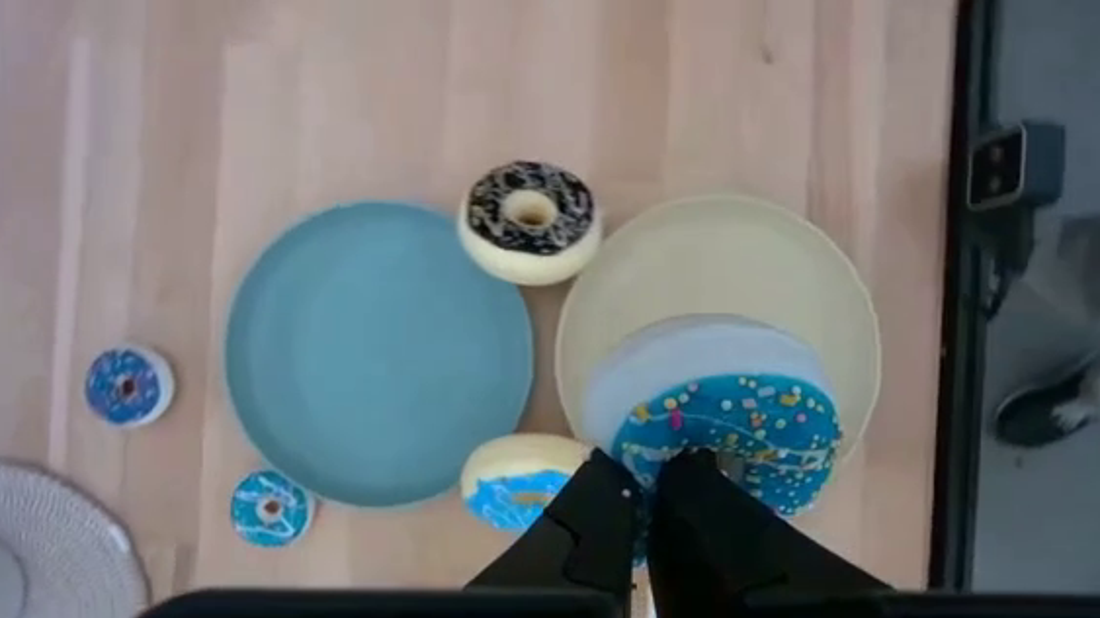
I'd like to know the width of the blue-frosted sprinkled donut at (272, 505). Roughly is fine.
48 mm.

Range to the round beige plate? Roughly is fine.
398 mm.

